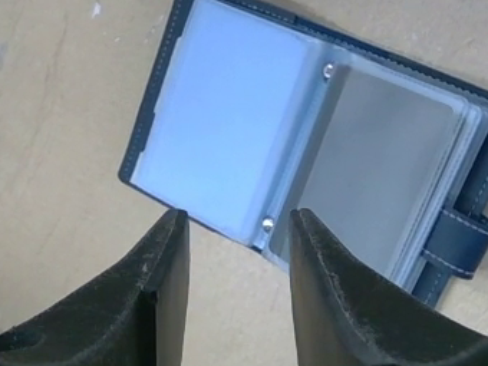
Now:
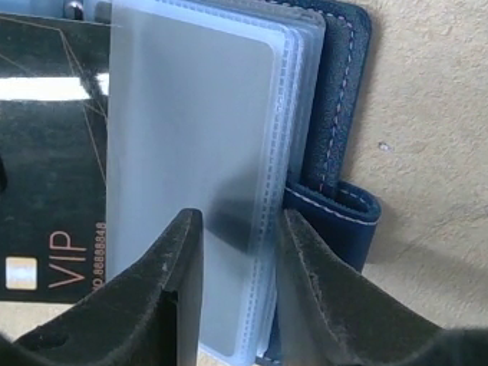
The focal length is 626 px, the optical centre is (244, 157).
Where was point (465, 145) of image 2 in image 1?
out of view
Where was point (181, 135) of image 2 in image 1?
[378, 148]
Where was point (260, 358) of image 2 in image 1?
hidden
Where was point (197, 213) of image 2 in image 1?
moved
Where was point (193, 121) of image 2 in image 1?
[389, 139]
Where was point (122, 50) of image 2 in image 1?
[350, 91]
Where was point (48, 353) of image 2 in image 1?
on the gripper
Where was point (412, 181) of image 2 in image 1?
out of view
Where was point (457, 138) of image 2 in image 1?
out of view
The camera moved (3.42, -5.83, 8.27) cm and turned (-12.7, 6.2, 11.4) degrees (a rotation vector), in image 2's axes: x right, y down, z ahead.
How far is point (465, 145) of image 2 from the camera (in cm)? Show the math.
In image 1: out of view, so can't triangulate
Depth by eye ≈ 13.8 cm
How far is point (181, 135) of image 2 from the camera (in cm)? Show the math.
In image 1: (378, 148)
Lens distortion: small
With the camera's turn undone = (378, 148) rotated by (12.7, -6.2, -11.4) degrees = (293, -12)
Parallax in y = -12 - 135 = -147 px
Pixels from centre = -12 - 157 = -169 px
Depth = (focal length × move down - pixels from centre × move ahead) / parallax = (626 × (-5.83) - (-169) × 8.27) / (-147) = (-3649.58 - (-1397.63)) / (-147) = -2251.95 / (-147) = 15.3 cm
